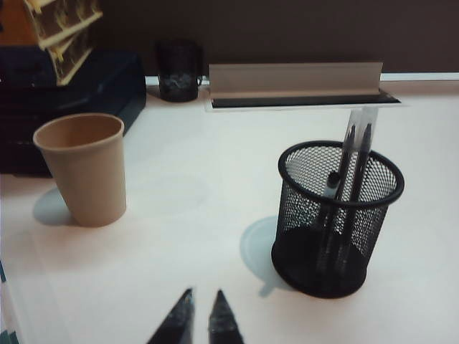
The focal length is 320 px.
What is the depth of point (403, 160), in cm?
45.8
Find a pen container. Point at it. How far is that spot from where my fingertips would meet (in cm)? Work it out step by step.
Where the fingertips would meet: at (203, 303), depth ≈ 9.5 cm
Pen container: at (337, 216), depth ≈ 22.0 cm
Ahead = object depth - fingertip depth = 22.0 - 9.5 = 12.5 cm
Right of the fingertips ≈ 7.8 cm
Down from the fingertips ≈ -0.9 cm
Total distance = sqrt(ahead^2 + right^2 + down^2) = sqrt(12.5^2 + 7.8^2 + (-0.9)^2) = 14.8 cm
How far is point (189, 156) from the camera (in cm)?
45.2
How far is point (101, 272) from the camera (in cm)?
28.1
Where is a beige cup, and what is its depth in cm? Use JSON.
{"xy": [82, 173], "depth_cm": 28.6}
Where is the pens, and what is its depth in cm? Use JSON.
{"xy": [363, 144], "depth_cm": 26.4}
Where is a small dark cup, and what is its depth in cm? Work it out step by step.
Position in the image: (178, 70)
Edges: (178, 39), (178, 102)
Span in the image = 102 - 39 = 63 px
True span ≈ 11.9 cm
Depth = focal length * true span / span in the image = 320 * 11.9 / 63 = 60.4 cm
